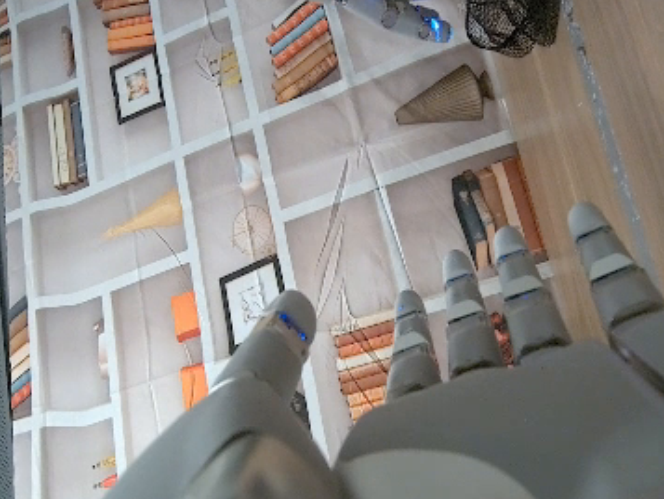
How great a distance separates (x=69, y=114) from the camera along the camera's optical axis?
2.637 ft

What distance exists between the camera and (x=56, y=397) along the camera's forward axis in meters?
0.690

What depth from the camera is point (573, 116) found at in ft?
1.024

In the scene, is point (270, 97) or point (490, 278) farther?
point (270, 97)

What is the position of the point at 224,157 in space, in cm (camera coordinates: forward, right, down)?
(67.0, -16.1, -12.9)

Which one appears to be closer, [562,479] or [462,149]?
[562,479]

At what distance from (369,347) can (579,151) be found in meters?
0.330

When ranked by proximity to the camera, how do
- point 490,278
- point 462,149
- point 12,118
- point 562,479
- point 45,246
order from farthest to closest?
point 12,118 > point 45,246 > point 462,149 > point 490,278 > point 562,479

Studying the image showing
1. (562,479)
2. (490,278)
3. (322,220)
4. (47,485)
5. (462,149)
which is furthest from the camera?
(47,485)

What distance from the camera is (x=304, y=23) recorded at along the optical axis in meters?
0.667

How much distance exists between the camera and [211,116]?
69.4 cm

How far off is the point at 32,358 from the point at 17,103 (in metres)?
0.442

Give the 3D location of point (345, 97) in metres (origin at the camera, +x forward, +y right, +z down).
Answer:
(0.618, 0.023, -0.204)

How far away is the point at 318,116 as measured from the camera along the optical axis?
62.7 cm

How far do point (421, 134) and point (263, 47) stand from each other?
0.974 ft

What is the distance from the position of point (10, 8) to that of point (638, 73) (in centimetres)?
112.0

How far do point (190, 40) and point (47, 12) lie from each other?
0.348m

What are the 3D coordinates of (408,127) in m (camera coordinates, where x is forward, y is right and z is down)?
(0.576, 0.110, -0.156)

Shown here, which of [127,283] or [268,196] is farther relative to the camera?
[127,283]

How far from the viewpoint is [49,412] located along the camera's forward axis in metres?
0.689

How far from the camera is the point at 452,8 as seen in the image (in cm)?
58.3

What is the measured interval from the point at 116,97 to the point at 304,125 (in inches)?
14.21

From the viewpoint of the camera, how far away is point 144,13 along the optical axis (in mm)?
790
